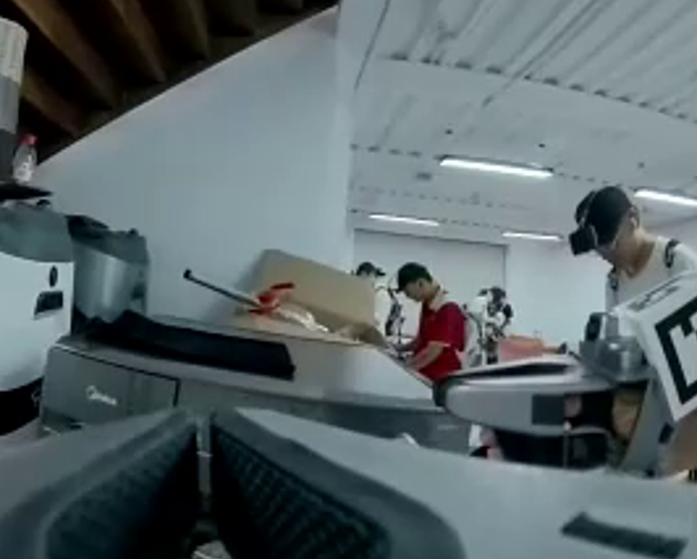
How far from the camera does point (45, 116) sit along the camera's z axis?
1357 mm

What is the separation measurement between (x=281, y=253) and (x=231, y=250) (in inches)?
10.06

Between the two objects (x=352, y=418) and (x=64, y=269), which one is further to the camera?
(x=64, y=269)

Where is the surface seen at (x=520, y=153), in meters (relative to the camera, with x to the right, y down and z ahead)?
(1.971, -1.330, 4.442)

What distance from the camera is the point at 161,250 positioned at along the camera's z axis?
1838 millimetres

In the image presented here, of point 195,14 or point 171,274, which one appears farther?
point 171,274

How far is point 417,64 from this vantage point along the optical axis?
2902 millimetres

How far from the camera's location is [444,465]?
81 millimetres

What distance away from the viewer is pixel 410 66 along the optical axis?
2899 millimetres

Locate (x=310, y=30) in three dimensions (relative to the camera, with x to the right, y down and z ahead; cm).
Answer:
(-13.7, -140.5, 201.4)

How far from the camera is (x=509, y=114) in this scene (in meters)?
3.527

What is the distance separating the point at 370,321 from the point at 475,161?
3.038 m

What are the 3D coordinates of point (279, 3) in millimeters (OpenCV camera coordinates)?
(-279, -1455, 1799)

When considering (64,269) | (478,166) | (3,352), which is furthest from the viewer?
(478,166)

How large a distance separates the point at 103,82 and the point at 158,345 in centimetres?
160.2

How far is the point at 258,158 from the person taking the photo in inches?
77.59

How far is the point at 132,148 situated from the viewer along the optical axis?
176.7cm

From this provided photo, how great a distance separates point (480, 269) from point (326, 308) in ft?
14.511

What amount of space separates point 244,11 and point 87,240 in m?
1.349

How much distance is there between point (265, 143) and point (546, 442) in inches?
78.13

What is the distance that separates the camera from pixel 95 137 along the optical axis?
1707mm

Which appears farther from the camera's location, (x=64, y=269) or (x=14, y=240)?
(x=64, y=269)

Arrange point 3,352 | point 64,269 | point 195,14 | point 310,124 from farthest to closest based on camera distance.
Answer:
point 310,124 > point 195,14 > point 64,269 > point 3,352
